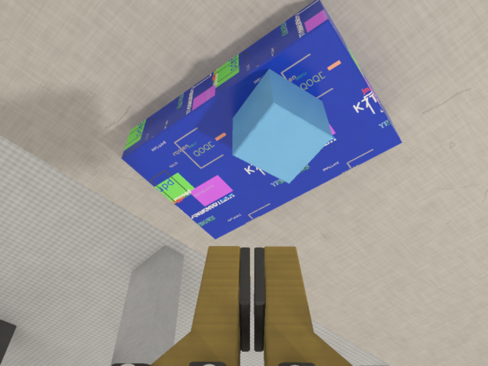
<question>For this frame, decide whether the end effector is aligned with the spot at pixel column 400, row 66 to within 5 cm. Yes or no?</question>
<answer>no</answer>
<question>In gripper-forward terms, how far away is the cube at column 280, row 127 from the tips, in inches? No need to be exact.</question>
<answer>approximately 3 in</answer>
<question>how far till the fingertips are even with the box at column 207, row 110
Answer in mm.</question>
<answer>approximately 95 mm</answer>
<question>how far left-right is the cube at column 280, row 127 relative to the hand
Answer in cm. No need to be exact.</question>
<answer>1 cm to the right</answer>
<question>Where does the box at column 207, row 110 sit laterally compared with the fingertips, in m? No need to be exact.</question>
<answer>0.02 m to the left</answer>
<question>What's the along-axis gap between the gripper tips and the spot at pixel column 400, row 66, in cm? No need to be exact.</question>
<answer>approximately 12 cm</answer>
